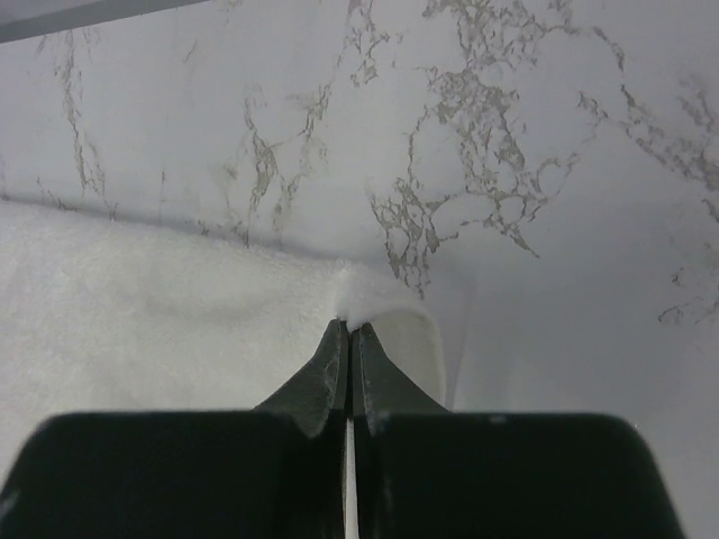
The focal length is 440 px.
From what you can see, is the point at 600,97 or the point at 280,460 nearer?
the point at 280,460

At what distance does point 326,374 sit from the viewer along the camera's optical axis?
9.8 cm

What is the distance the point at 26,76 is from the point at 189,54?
16.6 centimetres

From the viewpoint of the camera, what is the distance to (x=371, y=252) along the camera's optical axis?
183 millimetres

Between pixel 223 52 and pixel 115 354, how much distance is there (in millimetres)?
182

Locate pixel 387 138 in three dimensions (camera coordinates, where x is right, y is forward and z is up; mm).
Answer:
(12, 179, 54)

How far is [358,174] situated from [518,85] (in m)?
0.07

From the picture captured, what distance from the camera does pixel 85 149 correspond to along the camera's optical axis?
0.906ft

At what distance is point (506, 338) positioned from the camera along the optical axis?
157mm

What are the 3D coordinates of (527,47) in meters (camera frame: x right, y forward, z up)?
(0.060, 0.153, 0.079)

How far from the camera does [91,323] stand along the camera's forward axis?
0.878 ft

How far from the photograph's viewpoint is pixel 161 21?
0.795 ft

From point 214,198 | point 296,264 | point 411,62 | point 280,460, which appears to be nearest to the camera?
point 280,460

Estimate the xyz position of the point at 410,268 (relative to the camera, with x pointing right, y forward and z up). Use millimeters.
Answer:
(21, 174, 1)

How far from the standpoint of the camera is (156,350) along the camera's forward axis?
0.24m

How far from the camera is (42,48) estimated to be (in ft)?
0.98

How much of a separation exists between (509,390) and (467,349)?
0.02m

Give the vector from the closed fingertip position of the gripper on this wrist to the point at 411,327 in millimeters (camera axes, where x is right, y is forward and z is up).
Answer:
(23, 20, -1)

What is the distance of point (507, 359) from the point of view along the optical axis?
15.7 centimetres

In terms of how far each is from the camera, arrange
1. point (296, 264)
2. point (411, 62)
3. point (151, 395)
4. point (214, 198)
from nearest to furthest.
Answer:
point (411, 62)
point (296, 264)
point (214, 198)
point (151, 395)

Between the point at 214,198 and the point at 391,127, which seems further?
the point at 214,198

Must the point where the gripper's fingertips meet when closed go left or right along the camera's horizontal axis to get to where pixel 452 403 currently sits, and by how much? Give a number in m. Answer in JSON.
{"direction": "right", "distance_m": 0.038}

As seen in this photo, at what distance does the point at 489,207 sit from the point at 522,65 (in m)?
0.05

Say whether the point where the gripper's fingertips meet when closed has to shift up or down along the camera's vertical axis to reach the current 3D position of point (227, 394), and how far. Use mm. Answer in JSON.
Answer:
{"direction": "down", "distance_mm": 42}

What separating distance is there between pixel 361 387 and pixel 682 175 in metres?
0.12

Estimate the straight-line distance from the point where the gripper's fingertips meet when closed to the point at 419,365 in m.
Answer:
0.04

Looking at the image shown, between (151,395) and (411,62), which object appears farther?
(151,395)
